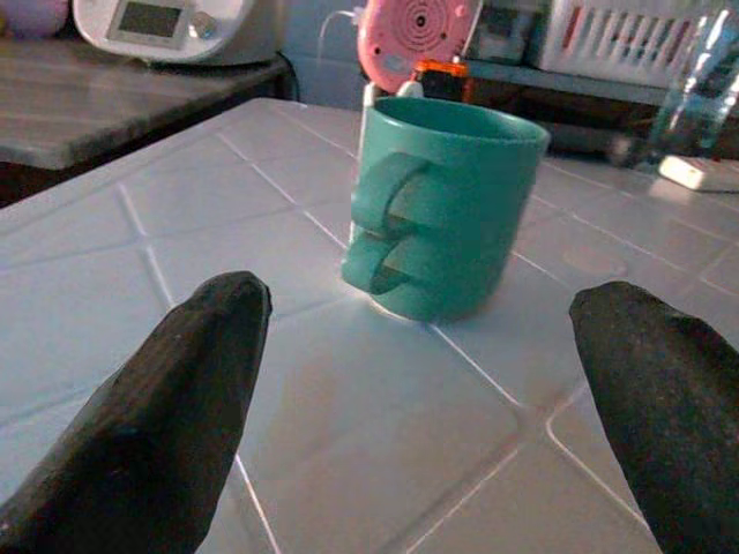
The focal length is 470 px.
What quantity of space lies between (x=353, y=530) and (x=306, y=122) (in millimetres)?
497

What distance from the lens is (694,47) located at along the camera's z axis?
0.540 meters

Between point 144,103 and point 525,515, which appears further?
point 144,103

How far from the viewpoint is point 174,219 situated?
28.7 centimetres

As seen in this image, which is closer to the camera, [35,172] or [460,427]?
[460,427]

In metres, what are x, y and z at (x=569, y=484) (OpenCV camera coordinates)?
(0.066, 0.071, 0.153)

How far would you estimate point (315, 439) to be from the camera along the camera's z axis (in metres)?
0.156

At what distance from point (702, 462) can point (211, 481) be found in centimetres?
7.0

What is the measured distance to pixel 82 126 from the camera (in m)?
0.431

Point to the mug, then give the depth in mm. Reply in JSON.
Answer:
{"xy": [443, 208], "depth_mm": 184}

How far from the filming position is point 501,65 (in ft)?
1.979

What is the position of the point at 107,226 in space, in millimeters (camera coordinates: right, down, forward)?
(-151, -24, 269)

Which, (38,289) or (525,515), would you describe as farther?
(38,289)

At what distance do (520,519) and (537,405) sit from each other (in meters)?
0.053

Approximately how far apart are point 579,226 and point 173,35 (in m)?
0.641

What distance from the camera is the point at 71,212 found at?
0.913ft

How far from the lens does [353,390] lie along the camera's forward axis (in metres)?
0.178

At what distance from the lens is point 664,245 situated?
354mm
